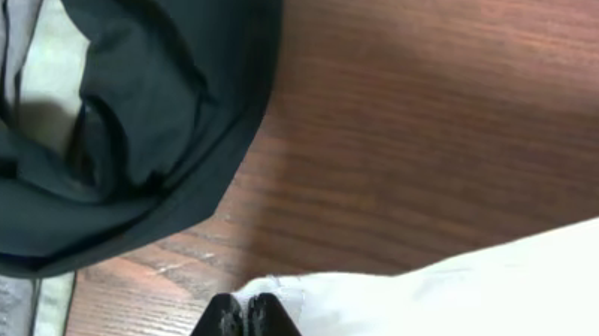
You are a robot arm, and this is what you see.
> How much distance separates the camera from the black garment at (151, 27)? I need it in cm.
about 23.4 centimeters
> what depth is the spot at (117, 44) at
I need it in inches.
about 8.9 inches
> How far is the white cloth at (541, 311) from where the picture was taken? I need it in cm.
about 27.6 centimeters
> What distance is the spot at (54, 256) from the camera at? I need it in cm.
about 22.3 centimeters
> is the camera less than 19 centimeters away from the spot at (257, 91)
no
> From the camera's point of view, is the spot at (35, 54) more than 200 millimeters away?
yes
